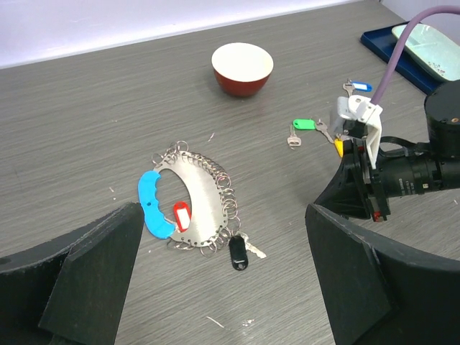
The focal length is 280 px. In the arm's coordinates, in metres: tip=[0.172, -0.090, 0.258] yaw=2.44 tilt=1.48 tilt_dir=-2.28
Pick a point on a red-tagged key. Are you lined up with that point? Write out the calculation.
Red-tagged key: at (182, 213)
Spot straight below the gripper: (216, 300)
Gap right in the image ≈ -0.050 m
Gap up in the image ≈ 0.115 m
Image right, in the arm's axes = (cos(yaw), sin(yaw)) = (cos(2.44), sin(2.44)) = (-0.764, 0.645)
Image up, in the arm's axes = (-sin(yaw), cos(yaw)) = (-0.645, -0.764)
Move = gap right · image right + gap up · image up = -0.050 · (-0.764, 0.645) + 0.115 · (-0.645, -0.764) = (-0.036, -0.120) m
Goal = tip + move = (0.172, -0.090) + (-0.036, -0.120) = (0.136, -0.210) m
Length of the move = √((-0.036)² + (-0.120)²) = 0.125 m
Lined up (within 0.02 m)? 0.125 ≥ 0.02, so no
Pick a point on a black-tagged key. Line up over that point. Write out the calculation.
Black-tagged key: at (237, 244)
Spot straight below the gripper: (216, 300)
Gap right in the image ≈ 0.029 m
Gap up in the image ≈ 0.071 m
Image right, in the arm's axes = (cos(yaw), sin(yaw)) = (cos(2.44), sin(2.44)) = (-0.764, 0.645)
Image up, in the arm's axes = (-sin(yaw), cos(yaw)) = (-0.645, -0.764)
Move = gap right · image right + gap up · image up = 0.029 · (-0.764, 0.645) + 0.071 · (-0.645, -0.764) = (-0.068, -0.036) m
Goal = tip + move = (0.172, -0.090) + (-0.068, -0.036) = (0.104, -0.126) m
Length of the move = √((-0.068)² + (-0.036)²) = 0.077 m
Lined up to begin with (within 0.02 m)? 0.077 ≥ 0.02, so no
